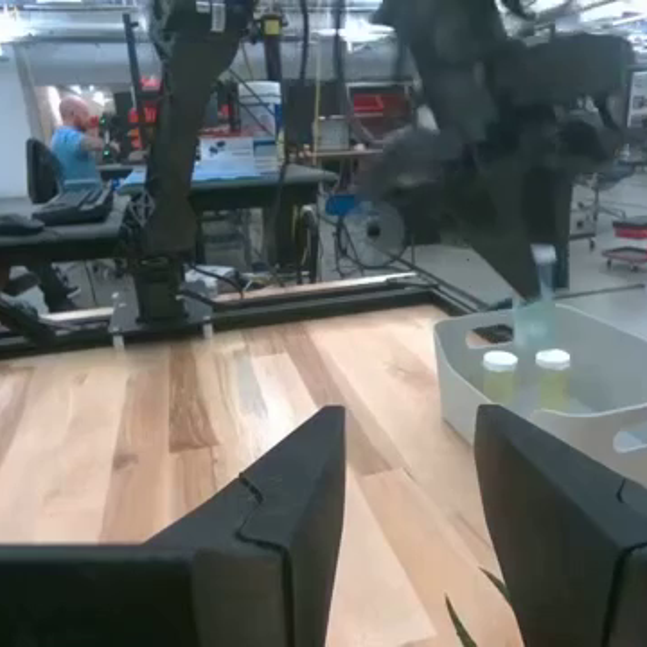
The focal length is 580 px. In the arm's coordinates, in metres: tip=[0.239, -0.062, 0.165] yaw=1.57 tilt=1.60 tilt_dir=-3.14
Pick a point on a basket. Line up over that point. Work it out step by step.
Basket: pixel (624, 412)
Spot straight below the gripper: below the picture
Error right in the picture ~ 0.148 m
Error up in the picture ~ 0.213 m
Picture right, in the arm's axes = (cos(yaw), sin(yaw)) = (cos(1.57), sin(1.57)) = (0.001, 1.000)
Picture up, in the arm's axes = (-sin(yaw), cos(yaw)) = (-1.000, 0.001)
Move = error right * picture right + error up * picture up = 0.148 * (0.001, 1.000) + 0.213 * (-1.000, 0.001) = (-0.213, 0.148) m
Goal = tip + move = (0.239, -0.062) + (-0.213, 0.148) = (0.026, 0.086) m
Distance to move = sqrt((-0.213)**2 + 0.148**2) = 0.259 m
Lined up before moving (within 0.02 m)? 0.259 >= 0.02, so no
